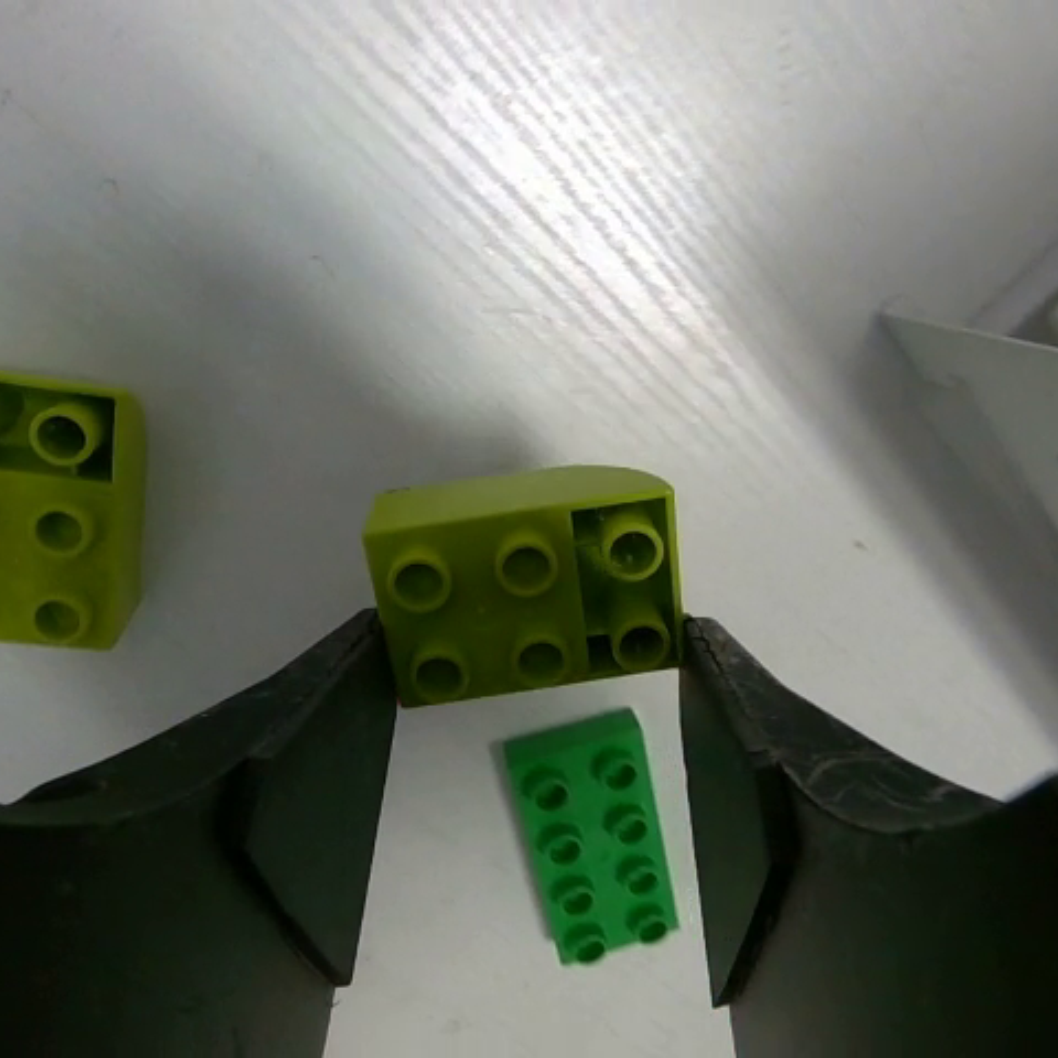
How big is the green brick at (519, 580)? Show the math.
Actual size: about 4.7 cm
Edges: (377, 602), (676, 557)
Size in the image = sqrt((676 - 377)^2 + (602 - 557)^2) = 302 px
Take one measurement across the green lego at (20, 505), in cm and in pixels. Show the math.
Actual size: about 4.5 cm
Edges: (15, 639), (26, 375)
Size in the image = sqrt((26 - 15)^2 + (639 - 375)^2) = 264 px
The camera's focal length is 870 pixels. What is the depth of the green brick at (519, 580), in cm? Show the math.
Distance from the camera = focal length * actual size / size in the image = 870 * 4.7 / 302 = 13.5 cm
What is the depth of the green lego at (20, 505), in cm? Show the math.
Distance from the camera = focal length * actual size / size in the image = 870 * 4.5 / 264 = 14.8 cm
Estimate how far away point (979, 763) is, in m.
0.232
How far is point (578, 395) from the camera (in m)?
0.173
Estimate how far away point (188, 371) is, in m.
0.157
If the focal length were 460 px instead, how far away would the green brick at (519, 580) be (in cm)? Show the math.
Distance from the camera = focal length * actual size / size in the image = 460 * 4.7 / 302 = 7.2 cm
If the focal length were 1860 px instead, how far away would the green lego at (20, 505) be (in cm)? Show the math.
Distance from the camera = focal length * actual size / size in the image = 1860 * 4.5 / 264 = 31.7 cm
